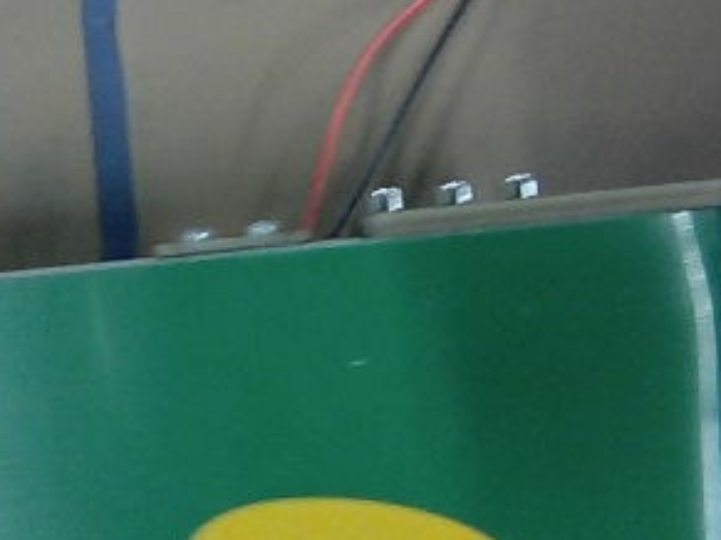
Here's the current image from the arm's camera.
closest to cam between the spot at (360, 216) and the spot at (717, 286)?
the spot at (717, 286)

Would you say the spot at (132, 1) sits under 30 inches away from the camera? (Y/N)
Y

what is distance of the spot at (204, 100) to the camera
Roughly is fine.
12 inches

Need depth of the spot at (325, 191) from the camera. Roughly is fine.
12 inches

Give the depth of the spot at (112, 137) relative to the camera. Roughly is fine.
12 inches

Report the depth value at the spot at (556, 80). Roughly is fine.
13 inches

Tell me how far it is between the spot at (360, 216) and the spot at (204, 100). Roughly is fine.
2 inches

